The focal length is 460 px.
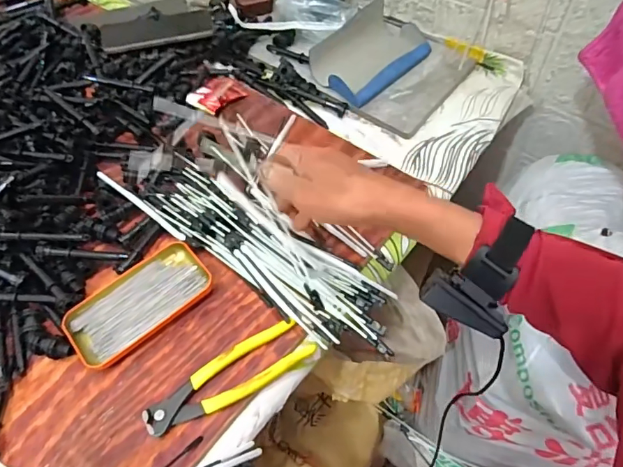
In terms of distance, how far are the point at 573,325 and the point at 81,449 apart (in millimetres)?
425

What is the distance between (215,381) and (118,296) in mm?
145

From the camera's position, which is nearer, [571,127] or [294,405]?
[571,127]

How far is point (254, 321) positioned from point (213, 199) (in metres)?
0.143

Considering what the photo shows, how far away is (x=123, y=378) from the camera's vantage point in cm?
45.7

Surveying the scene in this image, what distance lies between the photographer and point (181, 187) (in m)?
0.547

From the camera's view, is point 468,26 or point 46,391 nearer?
point 46,391

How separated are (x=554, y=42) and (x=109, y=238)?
0.611 m

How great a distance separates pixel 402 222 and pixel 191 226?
269mm

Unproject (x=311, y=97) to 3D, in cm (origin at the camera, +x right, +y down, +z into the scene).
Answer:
(0.0, -19.2, 65.9)

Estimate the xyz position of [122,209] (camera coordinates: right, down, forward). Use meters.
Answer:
(-0.220, -0.028, 0.548)

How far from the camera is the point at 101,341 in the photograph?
471 millimetres

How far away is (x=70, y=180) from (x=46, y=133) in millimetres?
76

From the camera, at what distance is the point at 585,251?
316 mm

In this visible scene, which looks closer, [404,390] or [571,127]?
[571,127]

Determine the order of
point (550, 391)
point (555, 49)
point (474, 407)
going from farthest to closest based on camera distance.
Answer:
point (474, 407) > point (555, 49) > point (550, 391)

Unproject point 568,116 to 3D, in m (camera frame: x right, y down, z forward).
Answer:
(0.375, -0.170, 0.663)

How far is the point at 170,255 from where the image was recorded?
525 mm

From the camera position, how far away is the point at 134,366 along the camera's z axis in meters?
0.463

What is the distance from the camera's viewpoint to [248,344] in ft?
1.498

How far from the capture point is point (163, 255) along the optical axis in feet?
1.716

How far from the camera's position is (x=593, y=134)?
649 mm

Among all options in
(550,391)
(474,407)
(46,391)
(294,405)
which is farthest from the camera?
(294,405)
